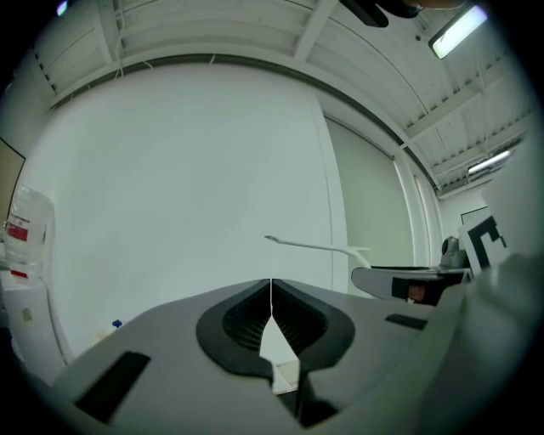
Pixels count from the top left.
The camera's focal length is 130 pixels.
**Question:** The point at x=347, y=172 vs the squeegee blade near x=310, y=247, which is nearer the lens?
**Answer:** That would be the squeegee blade near x=310, y=247.

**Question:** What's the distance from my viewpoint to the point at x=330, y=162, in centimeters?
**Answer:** The camera is 63.4 cm from the point at x=330, y=162.

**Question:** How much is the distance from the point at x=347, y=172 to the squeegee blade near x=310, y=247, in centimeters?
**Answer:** About 79.7 cm, straight-line.

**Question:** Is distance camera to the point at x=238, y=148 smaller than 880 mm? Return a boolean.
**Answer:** true

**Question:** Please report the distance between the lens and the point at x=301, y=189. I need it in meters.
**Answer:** 0.536 m or so.

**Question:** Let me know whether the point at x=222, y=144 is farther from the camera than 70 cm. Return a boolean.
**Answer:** false

